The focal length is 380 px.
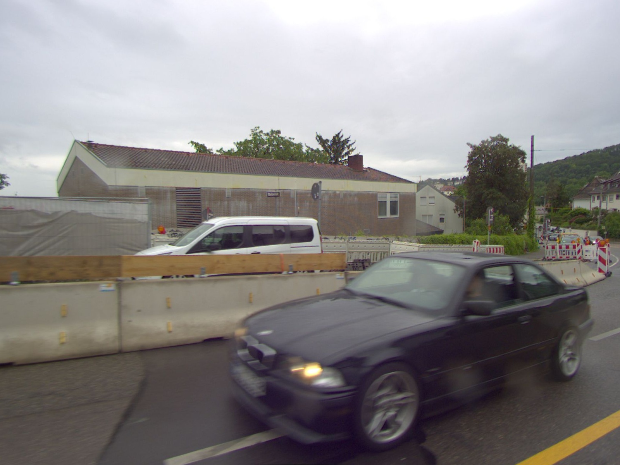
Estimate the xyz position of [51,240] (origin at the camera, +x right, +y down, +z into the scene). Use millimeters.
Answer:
(-6181, 190, 8987)

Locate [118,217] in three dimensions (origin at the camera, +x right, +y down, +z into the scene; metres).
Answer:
(-4.82, -0.37, 9.50)

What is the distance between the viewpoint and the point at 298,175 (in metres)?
26.2

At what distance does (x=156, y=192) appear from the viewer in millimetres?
19368

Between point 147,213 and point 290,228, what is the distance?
373 cm

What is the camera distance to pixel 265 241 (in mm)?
9242

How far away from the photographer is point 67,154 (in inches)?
895

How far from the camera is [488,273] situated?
5562 millimetres

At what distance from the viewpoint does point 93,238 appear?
933cm

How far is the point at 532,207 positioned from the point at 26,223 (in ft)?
125

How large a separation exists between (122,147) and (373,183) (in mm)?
19136

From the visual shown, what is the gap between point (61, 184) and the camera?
80.5ft

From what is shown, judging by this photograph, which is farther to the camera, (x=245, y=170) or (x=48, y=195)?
(x=245, y=170)

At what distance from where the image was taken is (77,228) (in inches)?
361

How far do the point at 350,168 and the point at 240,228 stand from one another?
27962 mm

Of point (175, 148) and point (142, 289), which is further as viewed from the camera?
point (175, 148)

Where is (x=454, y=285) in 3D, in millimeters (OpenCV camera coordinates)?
(1911, 675, 5081)

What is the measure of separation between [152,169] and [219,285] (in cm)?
1578

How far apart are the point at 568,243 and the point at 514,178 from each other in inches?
1204

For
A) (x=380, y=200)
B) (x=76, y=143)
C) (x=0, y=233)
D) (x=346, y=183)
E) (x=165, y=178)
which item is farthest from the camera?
(x=380, y=200)

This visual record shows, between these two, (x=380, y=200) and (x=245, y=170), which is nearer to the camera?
(x=245, y=170)

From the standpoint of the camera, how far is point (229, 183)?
22.4m

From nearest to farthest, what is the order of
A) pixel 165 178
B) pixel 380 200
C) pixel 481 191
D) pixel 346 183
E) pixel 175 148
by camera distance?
pixel 165 178 < pixel 175 148 < pixel 346 183 < pixel 380 200 < pixel 481 191
